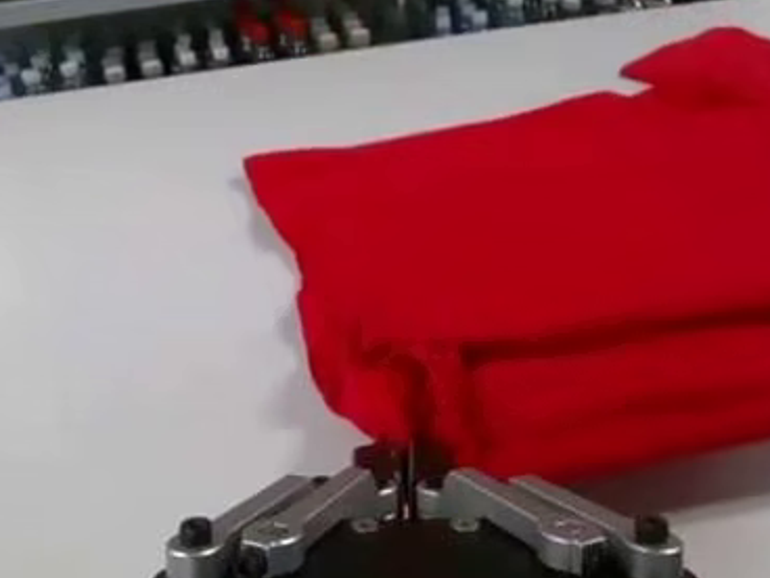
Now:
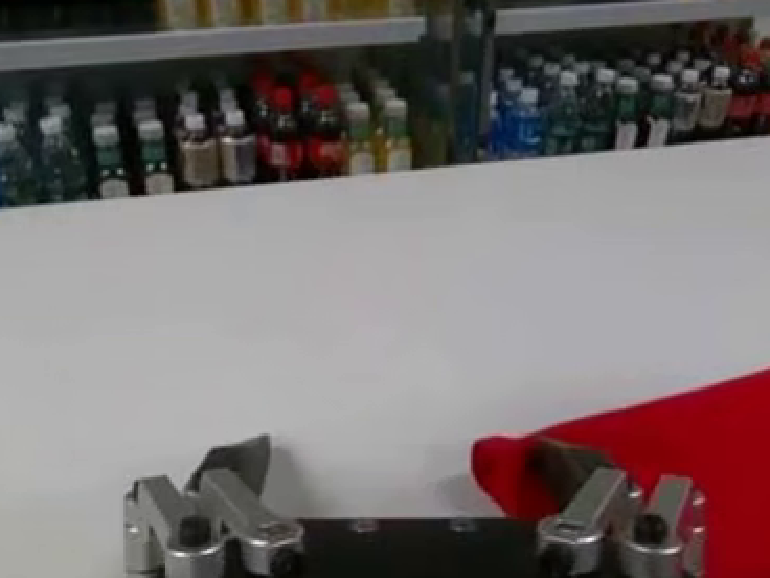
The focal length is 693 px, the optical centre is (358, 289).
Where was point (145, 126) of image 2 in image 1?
[147, 64]
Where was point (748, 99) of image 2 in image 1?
hidden
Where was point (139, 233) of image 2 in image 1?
[104, 104]
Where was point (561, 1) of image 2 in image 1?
out of view
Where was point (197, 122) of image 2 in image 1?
[190, 58]
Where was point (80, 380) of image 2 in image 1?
[64, 167]
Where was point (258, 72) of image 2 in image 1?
[242, 13]
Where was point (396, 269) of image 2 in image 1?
[250, 111]
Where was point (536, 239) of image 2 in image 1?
[343, 91]
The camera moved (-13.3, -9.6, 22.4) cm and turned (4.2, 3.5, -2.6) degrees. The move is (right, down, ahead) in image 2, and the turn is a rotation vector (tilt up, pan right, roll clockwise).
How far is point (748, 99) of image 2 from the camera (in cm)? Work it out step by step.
Match in image 1: hidden, so can't triangulate
Depth ≈ 143.7 cm
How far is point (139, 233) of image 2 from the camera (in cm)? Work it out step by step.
Match in image 1: (104, 104)
Lens distortion: small
Corrected for the turn = (104, 104) rotated by (-4.2, -3.5, 2.6) degrees = (67, 141)
Parallax in y = 141 − 233 = -92 px
Pixels from centre = 141 − 289 = -148 px
Depth = (focal length × move down − pixels from centre × move ahead) ÷ parallax = (693 × (-9.6) − (-148) × 22.4) ÷ (-92) = (-6652.8 − (-3315.2)) ÷ (-92) = -3337.6 ÷ (-92) = 36.3 cm
